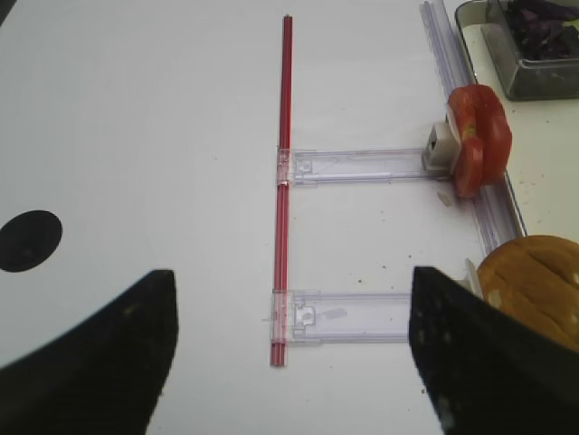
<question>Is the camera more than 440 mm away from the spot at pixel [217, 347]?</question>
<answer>Nope</answer>
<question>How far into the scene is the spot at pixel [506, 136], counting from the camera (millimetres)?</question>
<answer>~303 mm</answer>
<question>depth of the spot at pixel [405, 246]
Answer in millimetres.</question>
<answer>~334 mm</answer>
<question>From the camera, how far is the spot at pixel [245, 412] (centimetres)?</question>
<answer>~28.1 cm</answer>
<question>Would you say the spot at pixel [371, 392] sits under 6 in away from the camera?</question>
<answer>Nope</answer>
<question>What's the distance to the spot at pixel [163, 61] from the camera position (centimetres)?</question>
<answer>~45.1 cm</answer>
